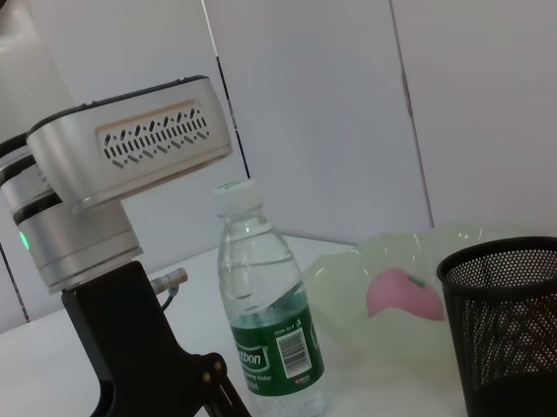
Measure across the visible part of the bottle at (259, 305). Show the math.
Real size ~ 5.9 cm
Endpoints: (226, 314), (305, 294)
Size in pixels = sqrt((305 - 226)**2 + (314 - 294)**2) = 81 px
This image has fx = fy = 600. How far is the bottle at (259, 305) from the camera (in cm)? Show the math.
Depth = focal length * real size / size in pixels = 600 * 5.9 / 81 = 43.7 cm
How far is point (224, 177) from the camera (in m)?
1.027
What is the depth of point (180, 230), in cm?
100.2
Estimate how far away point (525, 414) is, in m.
0.341
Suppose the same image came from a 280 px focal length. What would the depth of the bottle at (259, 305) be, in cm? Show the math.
Depth = focal length * real size / size in pixels = 280 * 5.9 / 81 = 20.4 cm
